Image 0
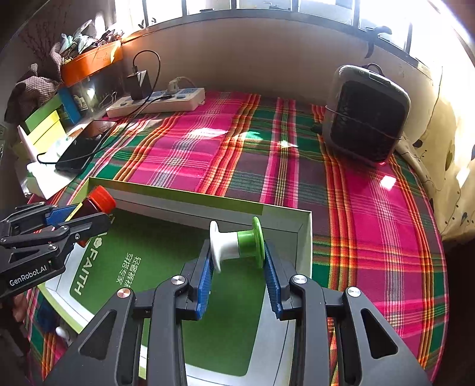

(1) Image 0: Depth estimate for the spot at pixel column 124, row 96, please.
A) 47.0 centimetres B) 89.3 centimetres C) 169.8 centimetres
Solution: A
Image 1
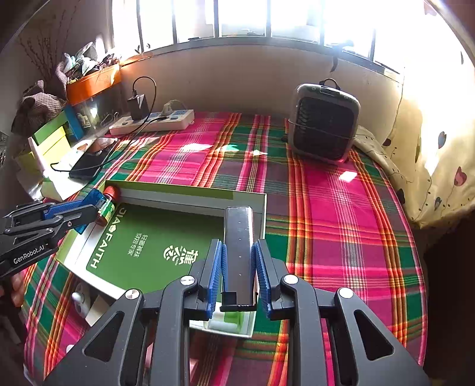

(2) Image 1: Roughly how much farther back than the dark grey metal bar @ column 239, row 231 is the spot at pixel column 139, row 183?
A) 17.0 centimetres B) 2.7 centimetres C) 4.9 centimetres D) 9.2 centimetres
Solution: D
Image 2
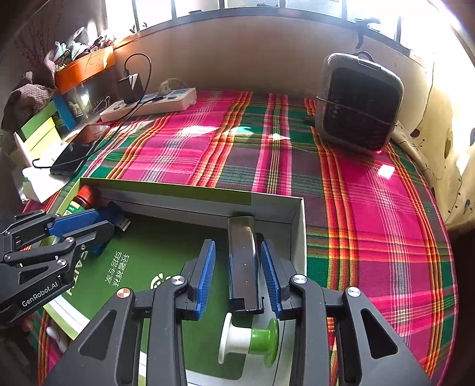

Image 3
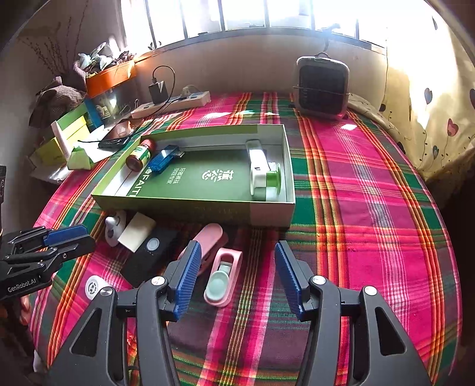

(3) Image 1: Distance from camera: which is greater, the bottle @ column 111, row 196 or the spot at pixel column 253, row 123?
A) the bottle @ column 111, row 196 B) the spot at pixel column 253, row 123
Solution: B
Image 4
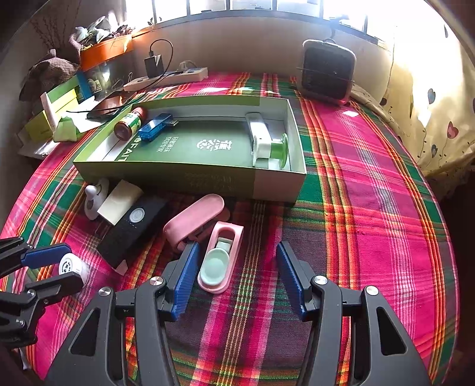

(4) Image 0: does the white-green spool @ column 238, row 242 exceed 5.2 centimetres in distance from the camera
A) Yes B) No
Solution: A
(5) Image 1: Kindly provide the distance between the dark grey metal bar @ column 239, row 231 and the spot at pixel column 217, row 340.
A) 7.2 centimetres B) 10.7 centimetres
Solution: B
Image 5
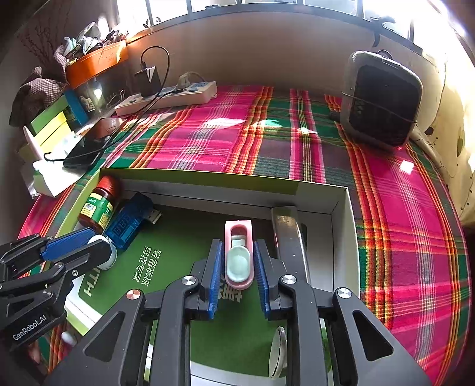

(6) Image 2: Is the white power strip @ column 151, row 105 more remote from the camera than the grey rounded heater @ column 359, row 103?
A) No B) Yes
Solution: B
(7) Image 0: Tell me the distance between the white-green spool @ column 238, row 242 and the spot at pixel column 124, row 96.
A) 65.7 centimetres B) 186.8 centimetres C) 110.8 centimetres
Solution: A
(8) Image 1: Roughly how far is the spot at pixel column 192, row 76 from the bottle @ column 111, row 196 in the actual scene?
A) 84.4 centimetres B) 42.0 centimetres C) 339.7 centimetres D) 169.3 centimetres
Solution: B
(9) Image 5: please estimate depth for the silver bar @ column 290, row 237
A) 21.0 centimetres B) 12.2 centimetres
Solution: B
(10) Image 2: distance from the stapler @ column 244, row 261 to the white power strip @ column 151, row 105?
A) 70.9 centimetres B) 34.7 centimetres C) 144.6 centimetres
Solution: B
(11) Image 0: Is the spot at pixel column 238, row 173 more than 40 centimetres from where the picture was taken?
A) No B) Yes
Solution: A
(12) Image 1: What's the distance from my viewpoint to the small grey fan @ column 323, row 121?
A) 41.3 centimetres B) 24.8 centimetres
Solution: B
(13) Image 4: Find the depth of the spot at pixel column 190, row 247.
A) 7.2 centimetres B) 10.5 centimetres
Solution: B
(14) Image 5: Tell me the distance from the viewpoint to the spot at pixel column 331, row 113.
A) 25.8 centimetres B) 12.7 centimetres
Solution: A
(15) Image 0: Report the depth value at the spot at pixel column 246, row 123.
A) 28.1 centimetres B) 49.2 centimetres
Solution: A
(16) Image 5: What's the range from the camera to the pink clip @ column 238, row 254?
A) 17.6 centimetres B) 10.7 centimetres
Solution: B
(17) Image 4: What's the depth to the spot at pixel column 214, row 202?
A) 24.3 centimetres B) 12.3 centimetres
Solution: B
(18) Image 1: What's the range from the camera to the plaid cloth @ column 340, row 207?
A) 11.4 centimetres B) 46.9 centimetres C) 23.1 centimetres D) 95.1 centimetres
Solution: C
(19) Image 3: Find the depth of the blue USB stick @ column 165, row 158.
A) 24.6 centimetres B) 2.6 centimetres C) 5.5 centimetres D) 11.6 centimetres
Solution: A
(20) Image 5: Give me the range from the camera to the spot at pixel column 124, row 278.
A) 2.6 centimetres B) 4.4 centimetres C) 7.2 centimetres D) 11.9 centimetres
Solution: D
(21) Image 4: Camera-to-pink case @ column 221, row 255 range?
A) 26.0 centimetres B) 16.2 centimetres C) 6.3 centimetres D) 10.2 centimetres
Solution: D
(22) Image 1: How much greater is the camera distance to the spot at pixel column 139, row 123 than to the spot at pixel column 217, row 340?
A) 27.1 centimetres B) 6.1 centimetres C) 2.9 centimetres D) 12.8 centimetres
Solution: A
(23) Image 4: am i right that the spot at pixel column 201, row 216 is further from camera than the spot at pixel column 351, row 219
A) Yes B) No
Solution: B
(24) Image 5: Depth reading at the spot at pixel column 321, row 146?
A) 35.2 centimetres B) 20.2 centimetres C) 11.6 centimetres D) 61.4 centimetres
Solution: B
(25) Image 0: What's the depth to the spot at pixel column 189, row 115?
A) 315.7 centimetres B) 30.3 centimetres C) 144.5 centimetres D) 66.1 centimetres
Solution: B
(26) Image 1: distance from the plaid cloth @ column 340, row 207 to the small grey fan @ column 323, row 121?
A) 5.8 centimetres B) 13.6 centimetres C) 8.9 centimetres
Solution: B
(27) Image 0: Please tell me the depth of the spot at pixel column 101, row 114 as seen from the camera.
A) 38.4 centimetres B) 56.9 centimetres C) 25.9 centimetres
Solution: A
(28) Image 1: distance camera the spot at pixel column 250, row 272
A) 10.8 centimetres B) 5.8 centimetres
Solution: A
